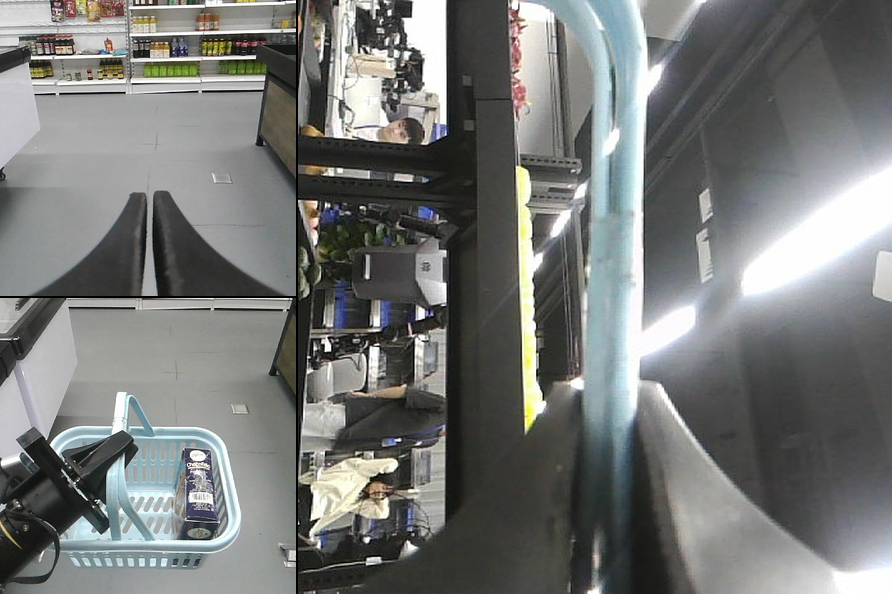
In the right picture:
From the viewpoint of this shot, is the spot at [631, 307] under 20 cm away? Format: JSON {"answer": true}
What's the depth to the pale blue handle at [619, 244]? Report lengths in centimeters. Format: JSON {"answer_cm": 11.6}
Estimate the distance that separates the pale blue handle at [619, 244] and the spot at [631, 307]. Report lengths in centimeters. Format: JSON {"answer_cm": 1.2}
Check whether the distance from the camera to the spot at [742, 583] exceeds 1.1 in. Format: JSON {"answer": true}
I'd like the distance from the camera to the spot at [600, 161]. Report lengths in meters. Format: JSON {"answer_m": 0.121}
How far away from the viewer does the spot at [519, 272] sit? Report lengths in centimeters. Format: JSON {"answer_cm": 154.8}
